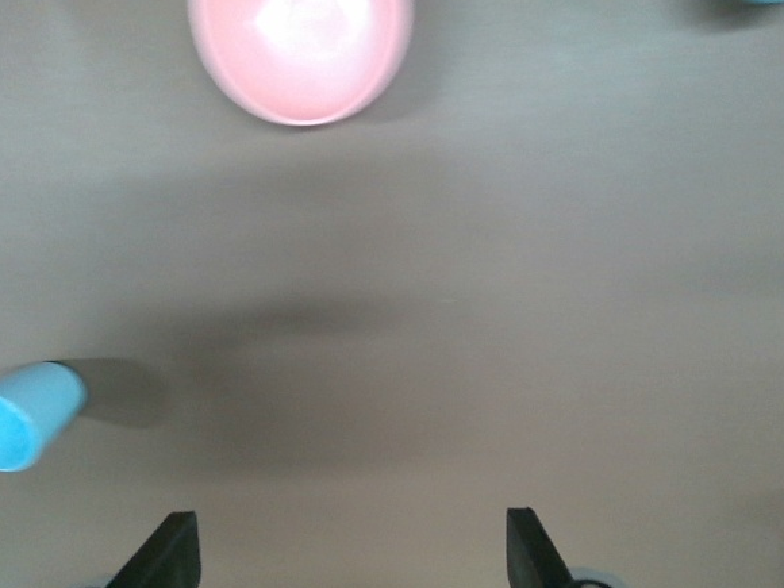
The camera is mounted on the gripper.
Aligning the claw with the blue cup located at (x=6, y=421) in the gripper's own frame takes 12.9 in to the left and 2.4 in down.
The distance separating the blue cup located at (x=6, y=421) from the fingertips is 17.6 in.
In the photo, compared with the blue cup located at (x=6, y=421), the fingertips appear lower.
